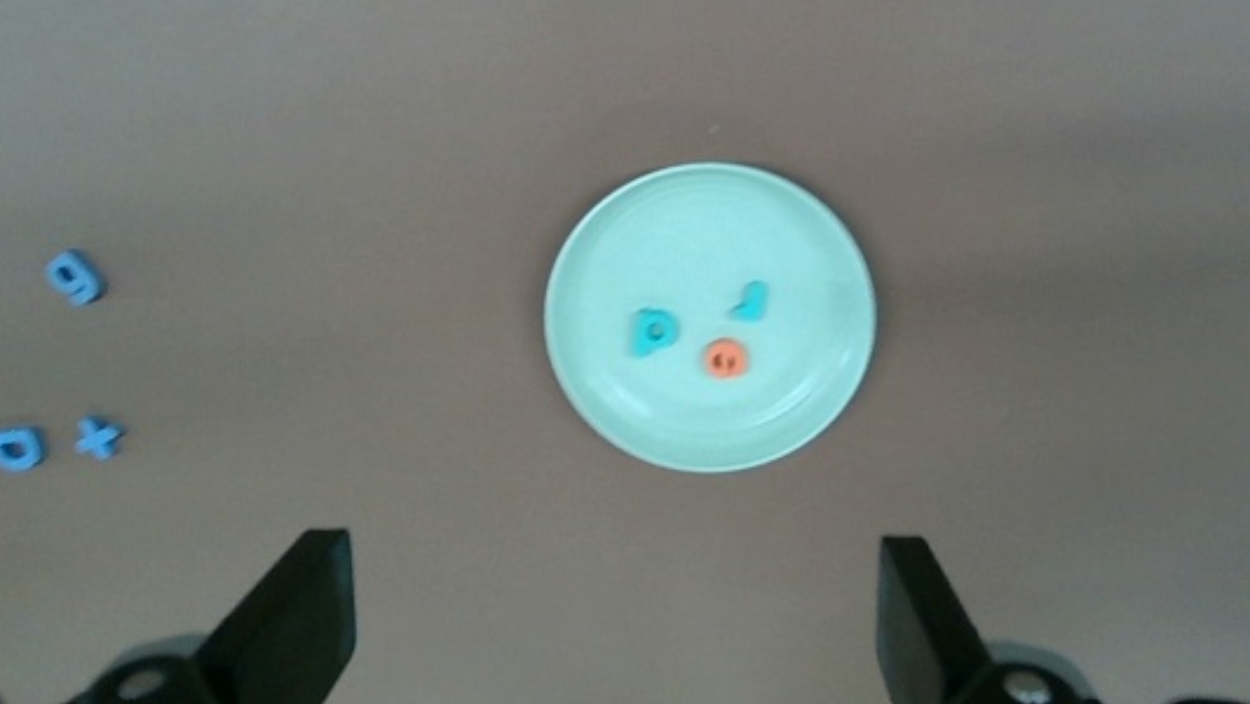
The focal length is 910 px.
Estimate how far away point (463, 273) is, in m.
0.57
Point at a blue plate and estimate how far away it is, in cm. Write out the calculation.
Position in the image: (711, 299)
Opposite edges: (545, 317), (873, 317)
Span in pixels = 873 - 545 = 328 px
Actual span: about 19.9 cm
Depth = focal length * actual span / span in pixels = 910 * 19.9 / 328 = 55.2 cm
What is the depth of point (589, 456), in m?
0.60
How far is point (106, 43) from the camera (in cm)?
54.3
